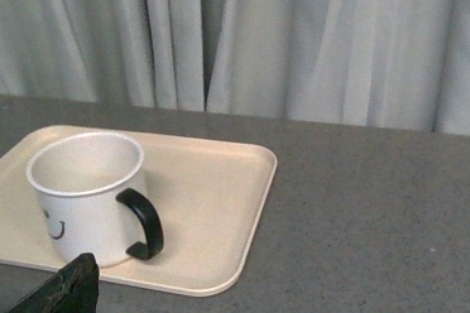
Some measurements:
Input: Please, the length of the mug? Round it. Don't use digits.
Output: Twelve centimetres
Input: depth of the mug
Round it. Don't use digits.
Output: Forty-five centimetres
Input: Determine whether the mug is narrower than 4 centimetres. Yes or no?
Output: No
